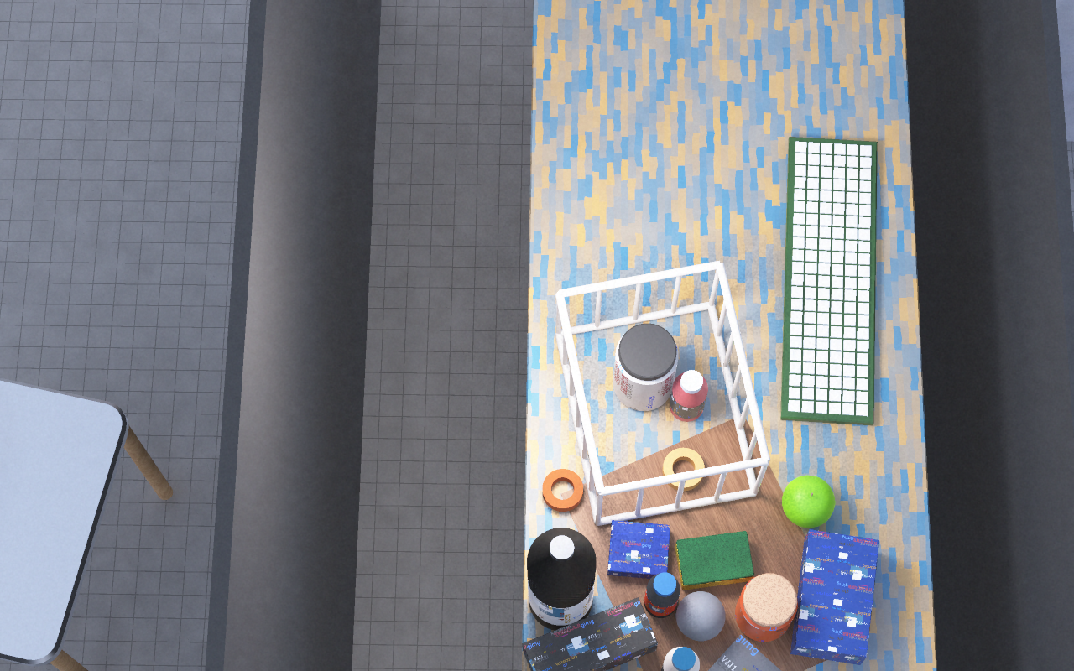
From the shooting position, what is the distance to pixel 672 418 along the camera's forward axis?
2.892 m

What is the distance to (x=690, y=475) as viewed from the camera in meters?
2.683

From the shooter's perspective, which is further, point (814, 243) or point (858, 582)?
point (814, 243)

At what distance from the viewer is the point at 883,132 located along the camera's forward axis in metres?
3.035

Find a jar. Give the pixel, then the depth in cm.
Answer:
(766, 607), 269.7 cm

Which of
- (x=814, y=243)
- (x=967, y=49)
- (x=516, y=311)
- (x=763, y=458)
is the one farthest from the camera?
(x=516, y=311)

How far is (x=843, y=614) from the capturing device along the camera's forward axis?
8.982 feet

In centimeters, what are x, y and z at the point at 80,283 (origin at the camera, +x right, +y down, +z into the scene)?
(-86.6, -10.0, 389.2)

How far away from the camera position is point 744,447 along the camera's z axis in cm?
286.4

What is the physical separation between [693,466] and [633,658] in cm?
28.5

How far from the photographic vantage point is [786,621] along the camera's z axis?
8.835 ft

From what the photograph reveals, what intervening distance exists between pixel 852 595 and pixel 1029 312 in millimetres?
480

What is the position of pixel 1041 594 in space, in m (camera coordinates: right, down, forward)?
(0.685, 0.351, 2.779)

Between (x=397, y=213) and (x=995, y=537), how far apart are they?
54.91 inches

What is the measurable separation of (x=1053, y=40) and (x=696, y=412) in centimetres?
70.6

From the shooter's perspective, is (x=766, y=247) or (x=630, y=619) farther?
(x=766, y=247)

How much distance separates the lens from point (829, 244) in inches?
116.50

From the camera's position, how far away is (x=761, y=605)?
8.851 ft
